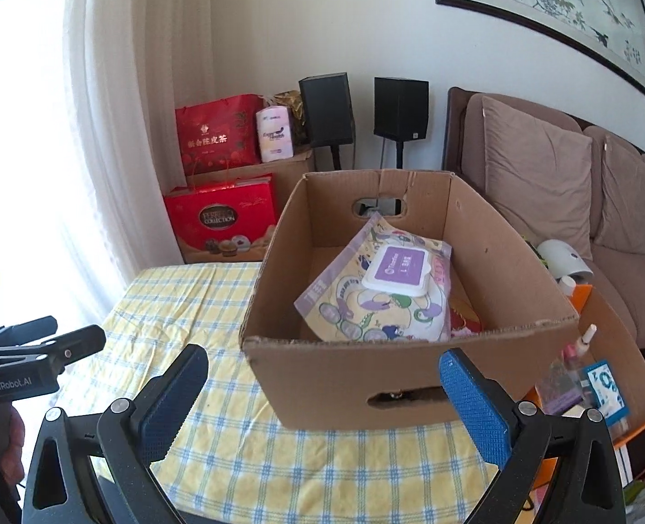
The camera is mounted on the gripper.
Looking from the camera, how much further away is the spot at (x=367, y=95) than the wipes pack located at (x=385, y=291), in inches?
26.2 inches
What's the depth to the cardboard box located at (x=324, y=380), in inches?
6.9 inches
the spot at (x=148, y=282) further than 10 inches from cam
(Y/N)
Y
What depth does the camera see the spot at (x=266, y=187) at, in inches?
26.9 inches
